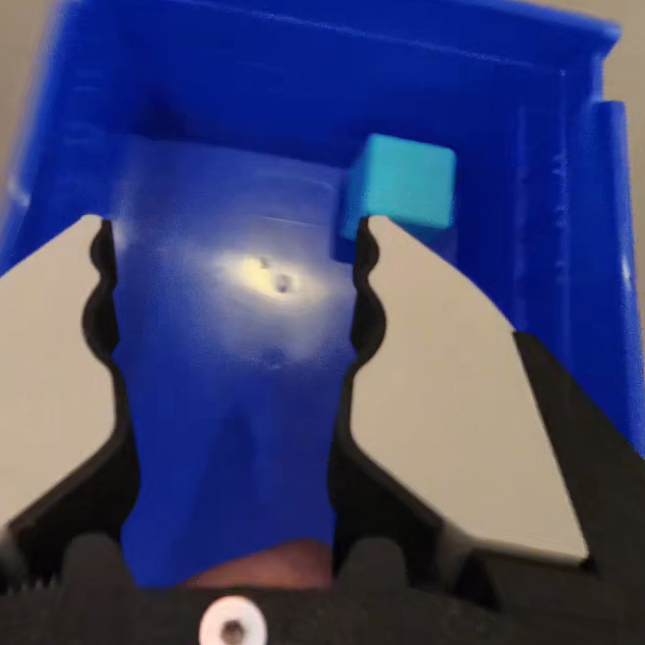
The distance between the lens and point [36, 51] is 0.263 metres.
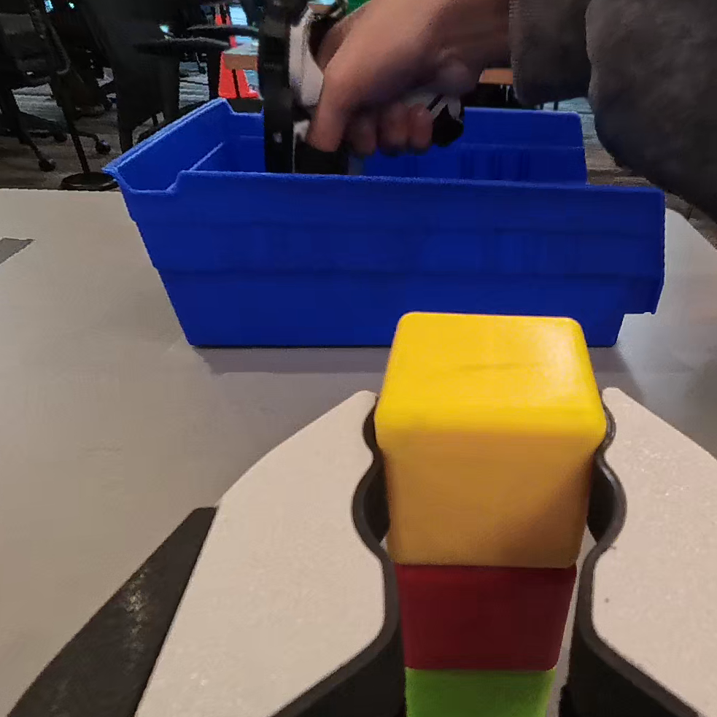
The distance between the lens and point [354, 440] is 0.109 metres.
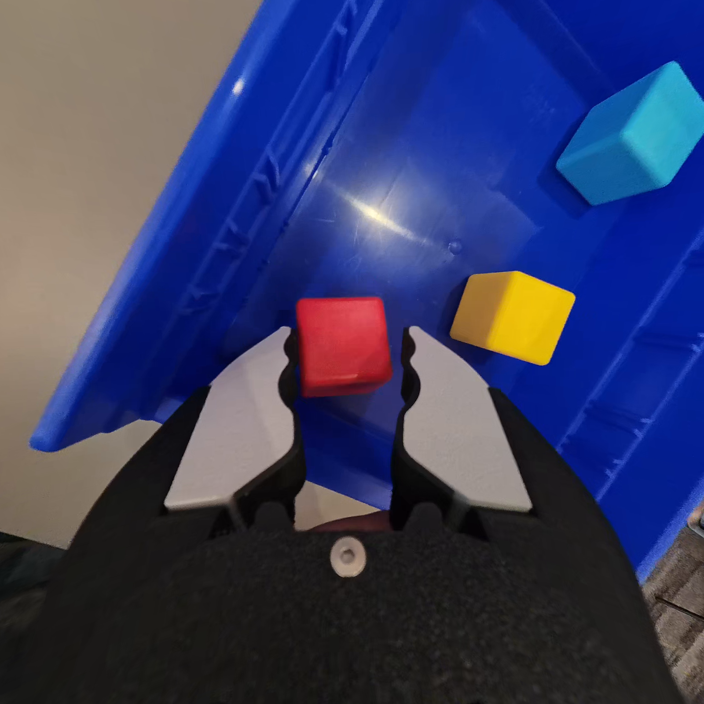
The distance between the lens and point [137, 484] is 0.064 metres.
